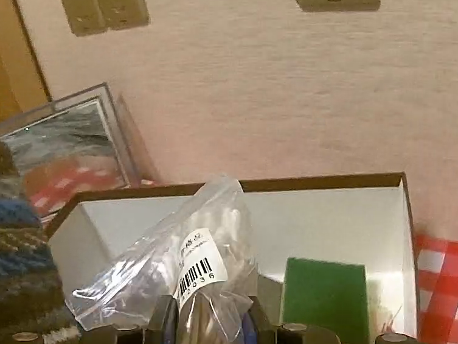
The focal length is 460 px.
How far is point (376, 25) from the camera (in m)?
0.371
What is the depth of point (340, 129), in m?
0.459
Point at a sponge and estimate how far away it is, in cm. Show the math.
Pixel: (325, 295)
Endpoints: (280, 296), (368, 306)
Size in the image = √((368 − 280)² + (306 − 296)²) = 89 px
Physical size ≈ 7.3 cm
Depth = focal length × physical size / size in the image = 460 × 7.3 / 89 = 37.7 cm
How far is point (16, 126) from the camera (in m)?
0.613
